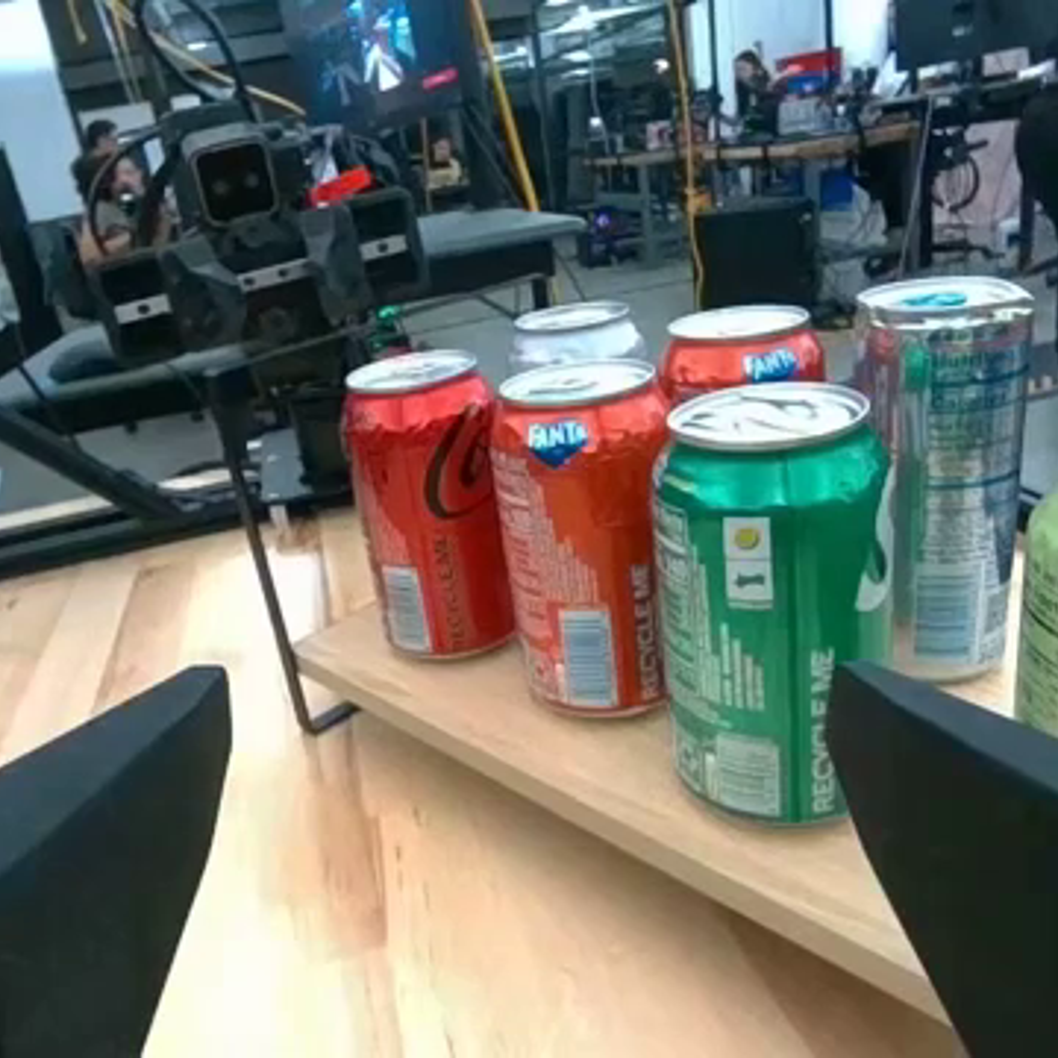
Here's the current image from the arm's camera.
Prompt: If the hand sits mid-frame, which side of it, left or right, has less room to spare because of the lid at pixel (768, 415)? Format: JSON
Response: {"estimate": "right"}

Prompt: To pan the camera from the lid toward the red can at pixel (415, 415), which way should it not turn, right or left? Format: JSON
Response: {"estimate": "right"}

Prompt: Looking at the front of a transparency of this image, is the silver can at pixel (944, 327) on the right or left of the red can at pixel (415, 415)? Format: JSON
Response: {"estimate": "right"}

Prompt: Scanning sideways across the image, starting from which edge, left or right, would the silver can at pixel (944, 327) turn up later? Format: JSON
Response: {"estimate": "left"}

